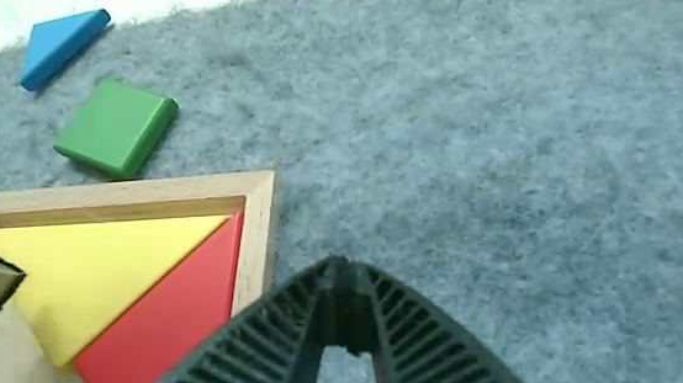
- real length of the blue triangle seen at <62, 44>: 3.8cm
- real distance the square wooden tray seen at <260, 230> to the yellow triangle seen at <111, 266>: 5.0cm
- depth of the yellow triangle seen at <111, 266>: 18.2cm
